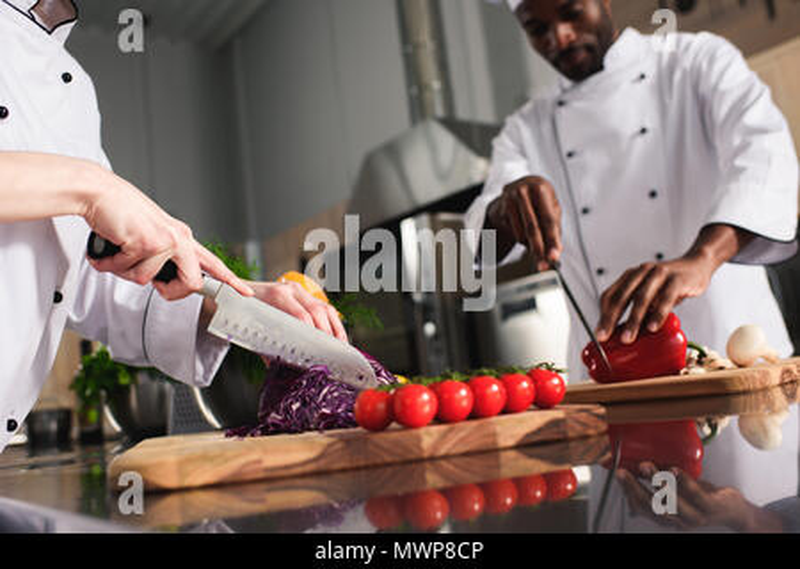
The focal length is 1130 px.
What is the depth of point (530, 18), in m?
1.578
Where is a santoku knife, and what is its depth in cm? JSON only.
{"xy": [269, 329], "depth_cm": 97.9}
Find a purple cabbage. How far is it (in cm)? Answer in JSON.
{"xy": [306, 400], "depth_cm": 95.2}
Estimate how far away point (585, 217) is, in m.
1.609
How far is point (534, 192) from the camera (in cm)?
133.5
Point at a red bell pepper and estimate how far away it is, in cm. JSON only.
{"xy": [639, 354], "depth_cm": 122.2}
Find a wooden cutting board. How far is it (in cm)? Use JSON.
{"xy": [340, 448], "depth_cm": 82.3}
